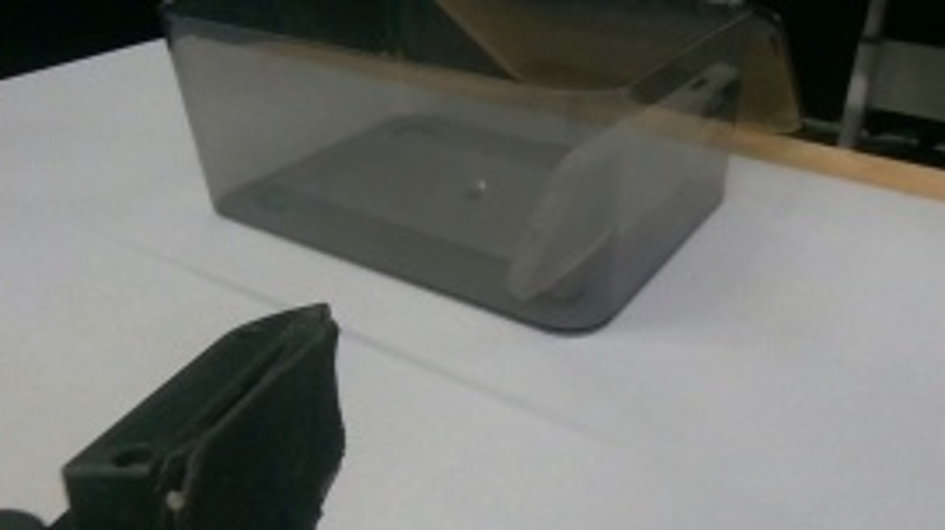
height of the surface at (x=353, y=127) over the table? 6.8cm.
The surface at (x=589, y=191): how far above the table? 6.2cm.
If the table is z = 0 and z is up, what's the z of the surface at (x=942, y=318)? 0.0cm.
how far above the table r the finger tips 10.8cm.
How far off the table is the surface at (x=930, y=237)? 0.0cm.
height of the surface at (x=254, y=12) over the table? 8.6cm.
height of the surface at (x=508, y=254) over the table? 3.2cm.
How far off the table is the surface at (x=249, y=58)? 8.7cm.
